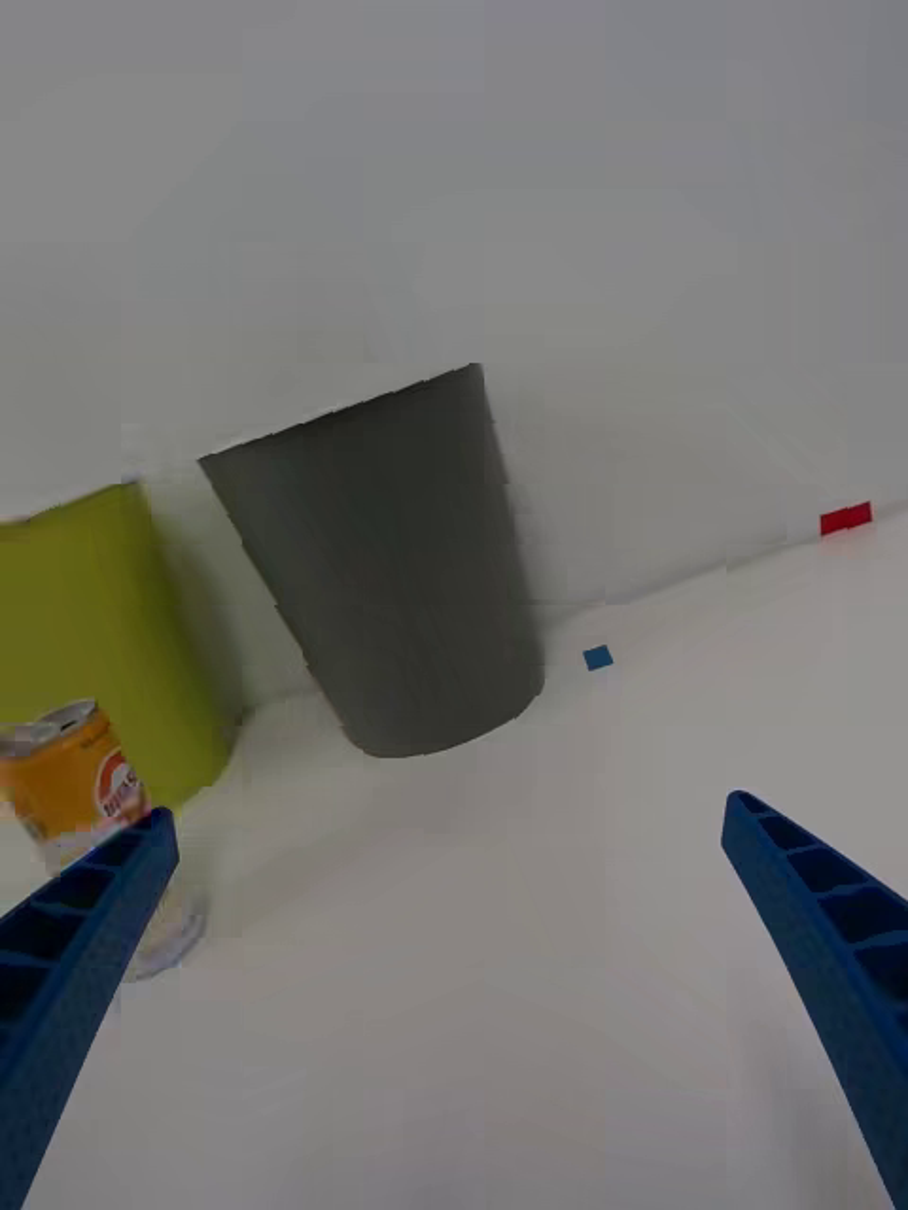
How about the gray bin seen at (390, 570), does it exceed 10 in across? (yes/no) -> no
Guess how far the gray bin seen at (390, 570) is from the lens. -> 17.5 in
What's the depth of the light green bin seen at (86, 632) in this frame? -> 19.0 in
